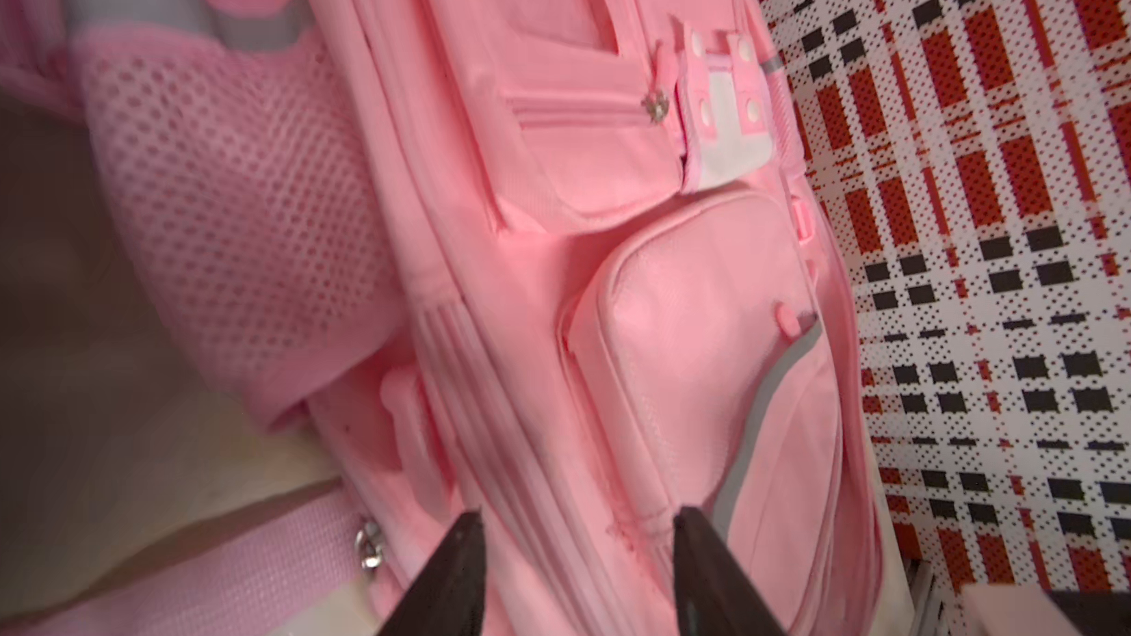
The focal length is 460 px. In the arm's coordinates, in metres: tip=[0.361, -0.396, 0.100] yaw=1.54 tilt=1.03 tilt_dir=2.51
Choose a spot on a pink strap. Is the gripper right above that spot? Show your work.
Pink strap: at (153, 634)
Where the gripper would land: (514, 519)
Gap right in the picture ≈ -0.057 m
Gap up in the picture ≈ -0.024 m
Picture right, in the arm's axes = (cos(yaw), sin(yaw)) = (cos(1.54), sin(1.54)) = (0.031, 1.000)
Picture up, in the arm's axes = (-sin(yaw), cos(yaw)) = (-1.000, 0.031)
Move = gap right × picture right + gap up × picture up = -0.057 × (0.031, 1.000) + (-0.024) × (-1.000, 0.031) = (0.022, -0.058) m
New position = tip + move = (0.361, -0.396) + (0.022, -0.058) = (0.383, -0.454) m
Length of the move = √(0.022² + (-0.058)²) = 0.062 m
Lined up (within 0.02 m)? 0.062 ≥ 0.02, so no
